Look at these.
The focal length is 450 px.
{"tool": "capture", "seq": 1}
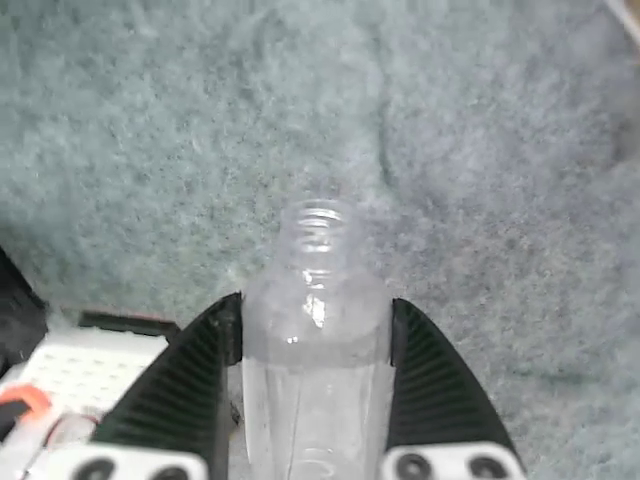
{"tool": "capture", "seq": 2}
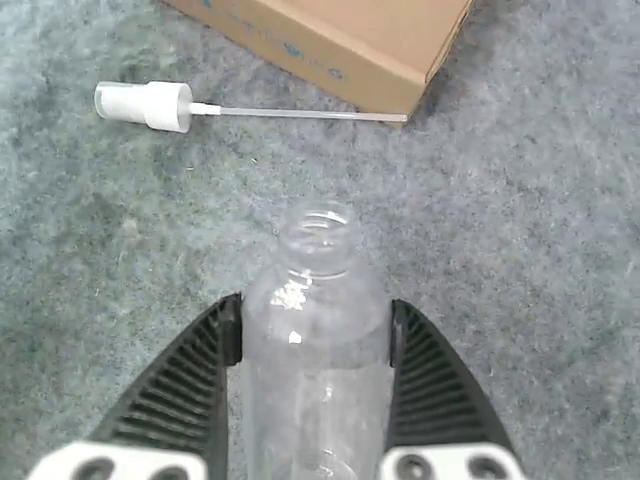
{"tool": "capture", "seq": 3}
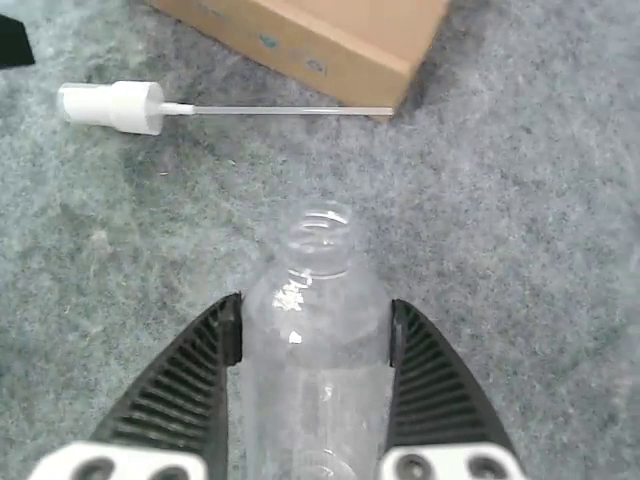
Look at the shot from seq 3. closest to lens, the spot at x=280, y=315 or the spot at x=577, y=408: The spot at x=280, y=315
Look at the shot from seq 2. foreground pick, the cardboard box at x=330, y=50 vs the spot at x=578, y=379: The cardboard box at x=330, y=50
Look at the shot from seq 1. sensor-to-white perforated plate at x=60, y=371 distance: 21 cm
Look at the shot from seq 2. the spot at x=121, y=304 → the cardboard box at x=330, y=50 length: 16 cm
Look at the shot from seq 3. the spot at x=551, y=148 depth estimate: 23 cm
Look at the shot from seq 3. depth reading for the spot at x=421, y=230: 22 cm
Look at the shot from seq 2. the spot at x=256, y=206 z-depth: 23 cm
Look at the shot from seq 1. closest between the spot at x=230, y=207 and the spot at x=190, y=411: The spot at x=190, y=411
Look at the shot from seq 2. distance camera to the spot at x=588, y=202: 24 cm
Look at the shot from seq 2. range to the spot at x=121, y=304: 22 cm
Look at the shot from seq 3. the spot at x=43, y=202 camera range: 21 cm
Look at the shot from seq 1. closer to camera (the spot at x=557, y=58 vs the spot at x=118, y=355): The spot at x=557, y=58
